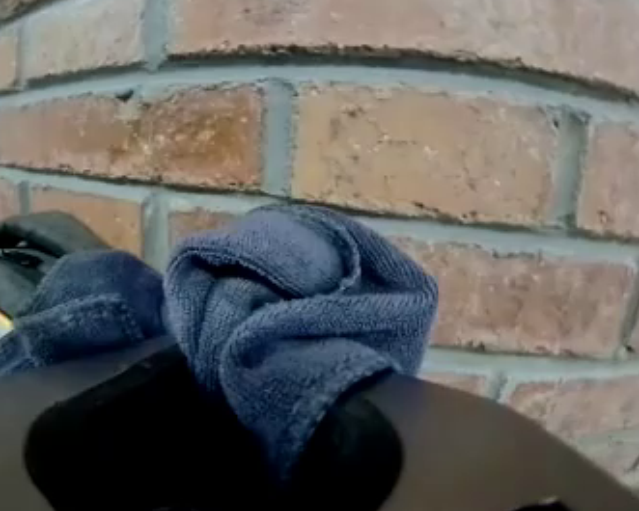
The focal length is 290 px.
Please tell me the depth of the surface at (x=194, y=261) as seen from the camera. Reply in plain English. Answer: The distance from the camera to the surface at (x=194, y=261) is 8.5 centimetres.
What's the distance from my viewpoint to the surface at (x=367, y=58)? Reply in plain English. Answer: The camera sees the surface at (x=367, y=58) at a depth of 9.5 centimetres.
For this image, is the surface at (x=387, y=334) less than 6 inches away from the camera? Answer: Yes.
